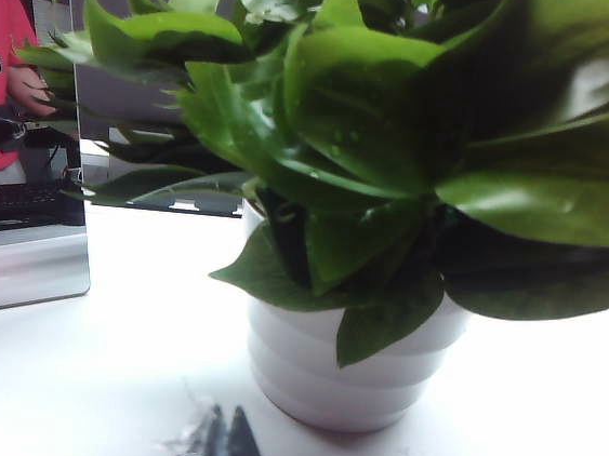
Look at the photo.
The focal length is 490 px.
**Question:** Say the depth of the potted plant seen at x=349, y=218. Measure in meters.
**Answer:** 0.169

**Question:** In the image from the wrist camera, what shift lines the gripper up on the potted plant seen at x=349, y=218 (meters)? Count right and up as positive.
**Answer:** 0.035, 0.000

